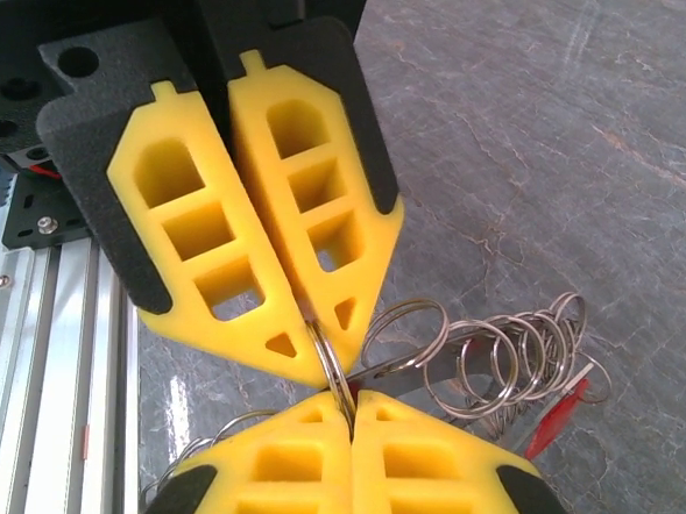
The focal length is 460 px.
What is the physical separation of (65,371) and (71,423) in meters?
0.04

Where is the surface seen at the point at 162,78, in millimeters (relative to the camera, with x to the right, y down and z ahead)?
(-32, -32, 81)

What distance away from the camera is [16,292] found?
1.061 feet

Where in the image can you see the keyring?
(490, 359)

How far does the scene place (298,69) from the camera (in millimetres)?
87

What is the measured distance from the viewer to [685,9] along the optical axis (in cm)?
48.5

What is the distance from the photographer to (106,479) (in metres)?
0.25

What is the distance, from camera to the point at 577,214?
0.33m

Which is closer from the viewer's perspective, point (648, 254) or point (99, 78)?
point (99, 78)

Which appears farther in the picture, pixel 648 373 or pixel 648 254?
pixel 648 254

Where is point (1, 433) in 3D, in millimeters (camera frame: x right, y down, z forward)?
(-196, 101, 267)

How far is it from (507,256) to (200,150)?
269 millimetres

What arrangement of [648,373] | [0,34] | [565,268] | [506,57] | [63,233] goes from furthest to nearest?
[506,57] → [63,233] → [565,268] → [648,373] → [0,34]

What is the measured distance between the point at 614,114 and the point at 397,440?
16.69 inches

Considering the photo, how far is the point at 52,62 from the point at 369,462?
0.274ft

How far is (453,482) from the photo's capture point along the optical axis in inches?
2.41

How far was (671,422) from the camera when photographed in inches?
9.48

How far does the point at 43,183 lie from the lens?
14.94 inches
